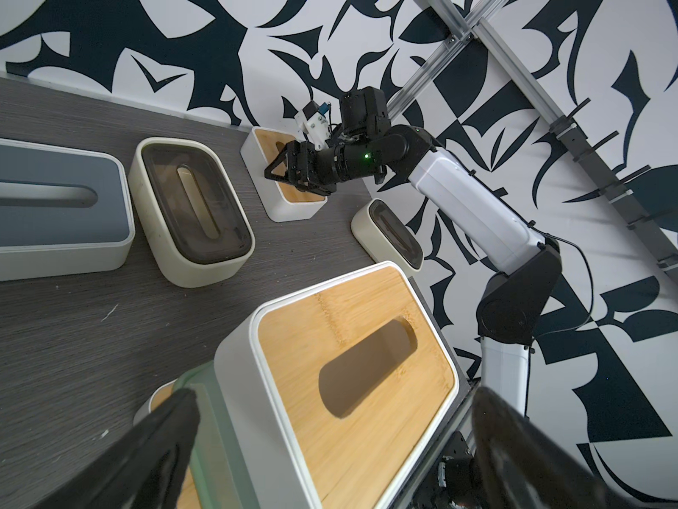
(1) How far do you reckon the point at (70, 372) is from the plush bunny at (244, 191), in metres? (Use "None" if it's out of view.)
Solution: None
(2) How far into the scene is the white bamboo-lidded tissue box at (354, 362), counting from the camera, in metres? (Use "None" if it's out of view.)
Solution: About 0.196 meters.
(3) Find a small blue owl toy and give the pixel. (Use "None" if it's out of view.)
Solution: None
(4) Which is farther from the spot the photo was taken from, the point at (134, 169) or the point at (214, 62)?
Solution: The point at (214, 62).
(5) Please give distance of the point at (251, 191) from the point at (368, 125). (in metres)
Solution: About 0.267 meters.
